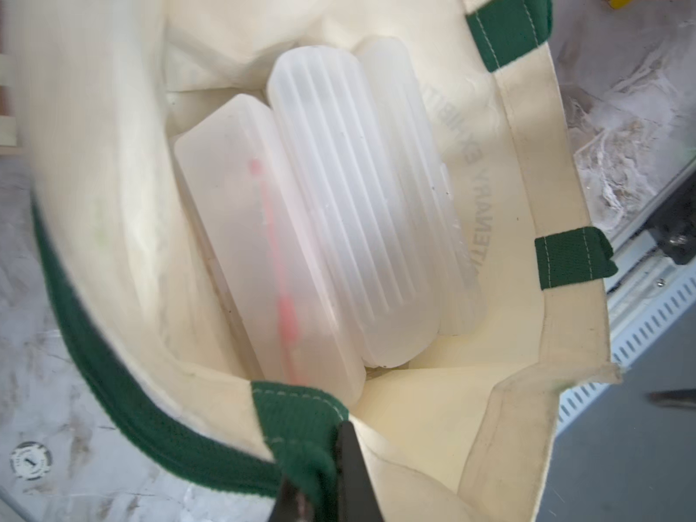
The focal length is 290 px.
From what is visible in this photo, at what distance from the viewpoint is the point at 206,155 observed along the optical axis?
16.5cm

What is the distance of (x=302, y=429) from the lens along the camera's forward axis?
78mm

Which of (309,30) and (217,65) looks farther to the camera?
(309,30)

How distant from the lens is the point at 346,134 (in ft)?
0.645

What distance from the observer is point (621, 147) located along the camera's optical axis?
0.377 meters

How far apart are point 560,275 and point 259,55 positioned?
25.0 centimetres

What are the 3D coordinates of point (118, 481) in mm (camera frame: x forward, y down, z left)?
(302, 229, 255)

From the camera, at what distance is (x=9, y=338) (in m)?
0.282

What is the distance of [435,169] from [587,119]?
0.911 ft

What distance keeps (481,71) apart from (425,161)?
7.8 cm

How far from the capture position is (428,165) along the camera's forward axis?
0.727ft

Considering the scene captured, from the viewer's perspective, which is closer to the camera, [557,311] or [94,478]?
[557,311]

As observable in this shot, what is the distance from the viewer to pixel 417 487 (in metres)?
0.097

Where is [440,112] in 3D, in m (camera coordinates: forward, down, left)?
(0.241, -0.109, -0.072)

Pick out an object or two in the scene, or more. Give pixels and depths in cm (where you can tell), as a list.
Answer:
- ribbed pencil case [351,181]: 19.8 cm
- smooth pencil case [262,253]

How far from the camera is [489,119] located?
0.238 metres

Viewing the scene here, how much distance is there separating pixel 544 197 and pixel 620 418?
0.346 metres

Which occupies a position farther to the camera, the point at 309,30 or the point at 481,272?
the point at 481,272
